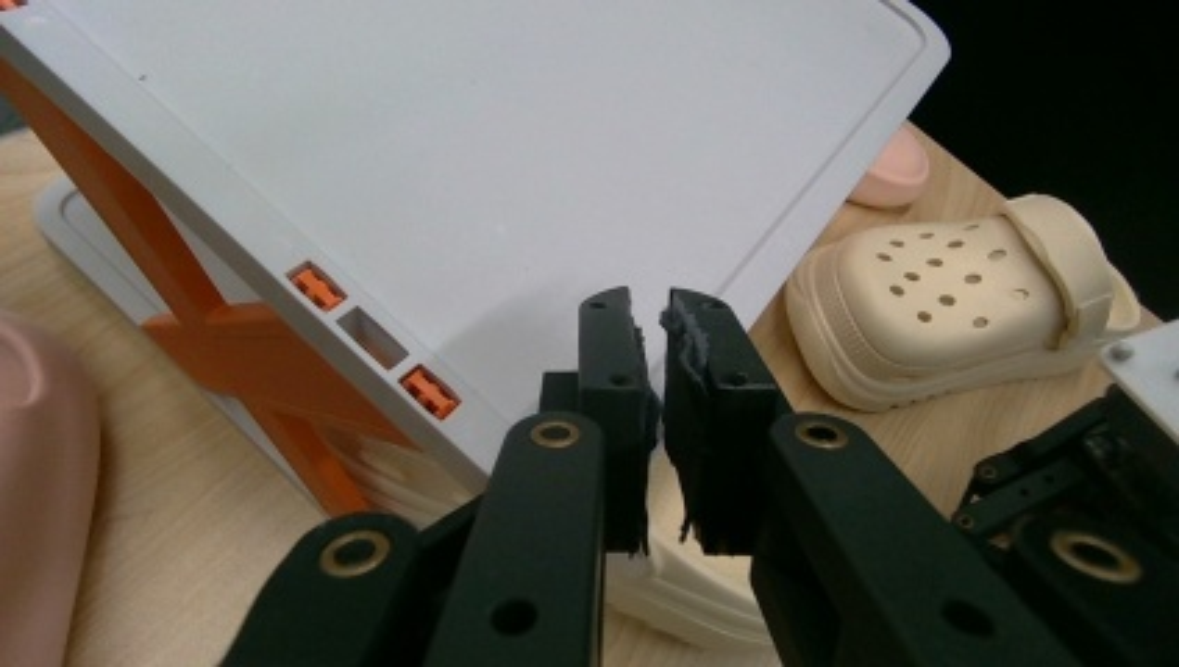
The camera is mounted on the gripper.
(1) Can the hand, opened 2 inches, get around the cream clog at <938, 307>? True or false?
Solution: False
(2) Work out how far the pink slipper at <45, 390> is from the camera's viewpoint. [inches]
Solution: I'd say 8 inches.
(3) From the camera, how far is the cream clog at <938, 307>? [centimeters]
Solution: I'd estimate 31 centimeters.
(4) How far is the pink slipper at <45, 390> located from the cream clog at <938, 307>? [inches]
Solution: The distance is about 15 inches.
